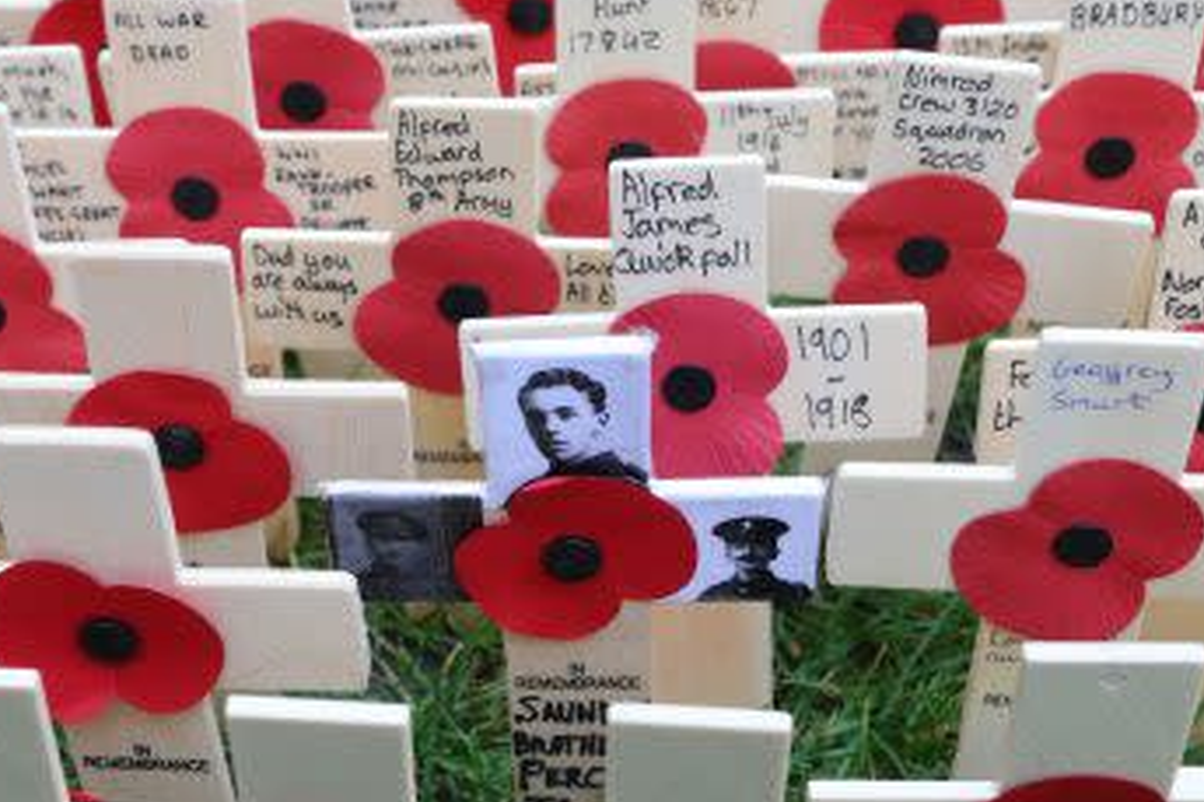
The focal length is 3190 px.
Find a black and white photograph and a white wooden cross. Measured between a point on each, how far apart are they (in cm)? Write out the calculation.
Black and white photograph: pixel (565, 411), depth ≈ 45.1 cm
White wooden cross: pixel (113, 551), depth ≈ 46.2 cm
Gap across the image ≈ 6.9 cm
Depth gap = 46.2 − 45.1 = 1.1 cm
Total distance = √(gap across the image² + depth gap²) = √(6.9² + 1.1²) = 7.0 cm
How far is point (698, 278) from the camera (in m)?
0.484
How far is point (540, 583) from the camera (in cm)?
47.4
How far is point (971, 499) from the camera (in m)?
0.474
